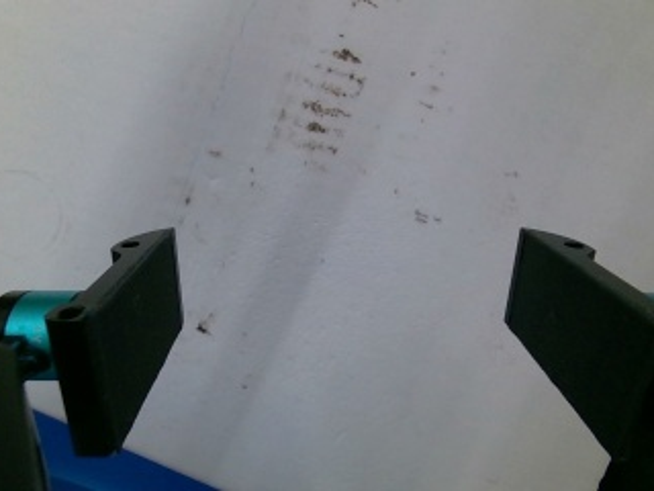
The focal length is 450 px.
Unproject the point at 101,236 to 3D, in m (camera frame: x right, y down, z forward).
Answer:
(-0.134, -0.005, 0.257)

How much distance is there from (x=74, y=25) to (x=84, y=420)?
0.864 feet

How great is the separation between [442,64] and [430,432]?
0.218 meters

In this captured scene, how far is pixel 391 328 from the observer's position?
26.6 cm

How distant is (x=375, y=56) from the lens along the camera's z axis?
0.850ft

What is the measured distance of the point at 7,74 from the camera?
0.824ft

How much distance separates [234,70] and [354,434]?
0.228m

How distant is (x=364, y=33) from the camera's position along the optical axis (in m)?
0.258

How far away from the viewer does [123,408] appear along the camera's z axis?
0.249ft

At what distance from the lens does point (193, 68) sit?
0.837 ft

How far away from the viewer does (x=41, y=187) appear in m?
0.254

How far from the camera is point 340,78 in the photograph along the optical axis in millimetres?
259

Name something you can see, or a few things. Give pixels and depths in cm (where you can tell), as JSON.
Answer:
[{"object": "blue box", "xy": [139, 473]}, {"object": "smudges", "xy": [323, 103], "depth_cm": 25.9}]

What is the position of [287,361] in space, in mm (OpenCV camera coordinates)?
(-24, 69, 264)

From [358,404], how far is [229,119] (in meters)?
0.185
